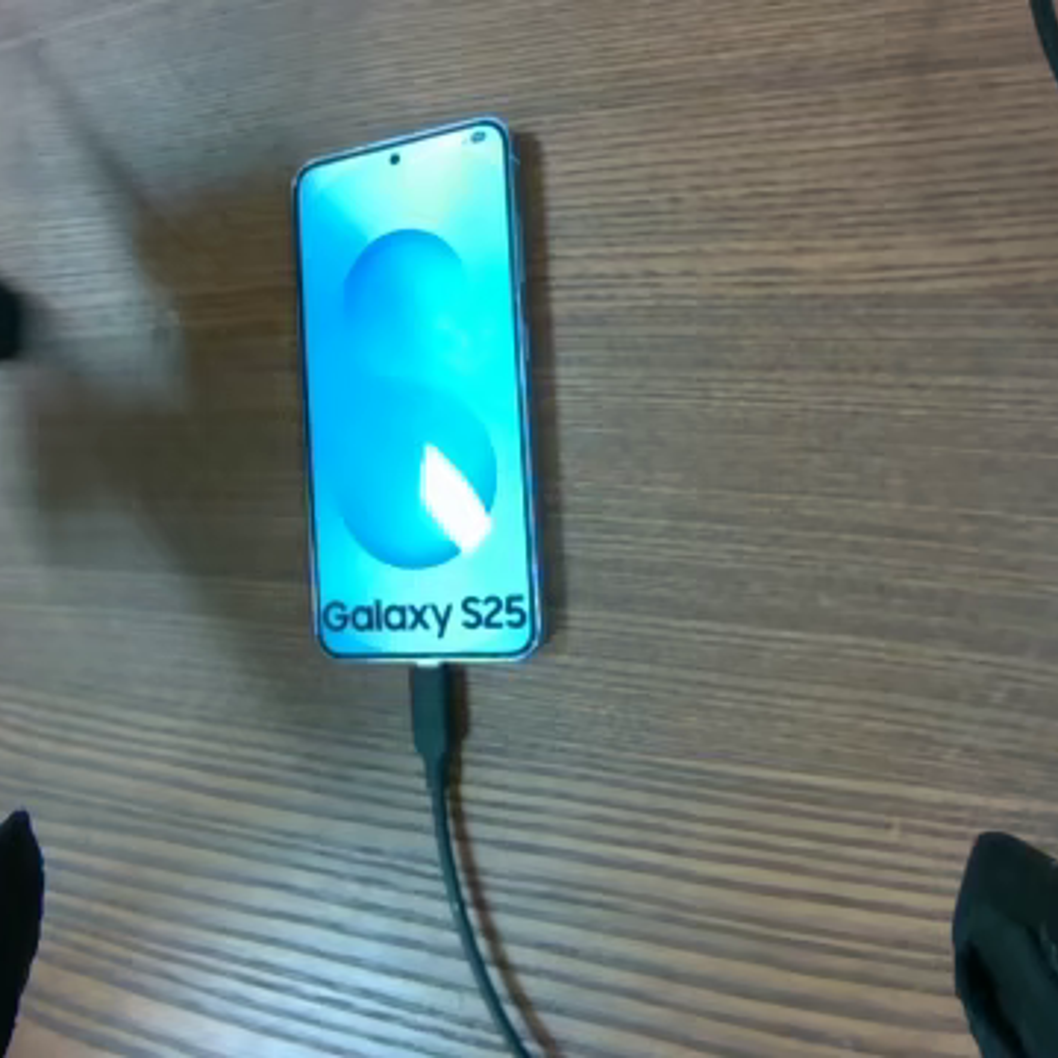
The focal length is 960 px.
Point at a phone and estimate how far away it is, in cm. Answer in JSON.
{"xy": [407, 224], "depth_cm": 26.7}
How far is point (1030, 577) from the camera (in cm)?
21.7
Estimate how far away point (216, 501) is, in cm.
30.0
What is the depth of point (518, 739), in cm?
26.3
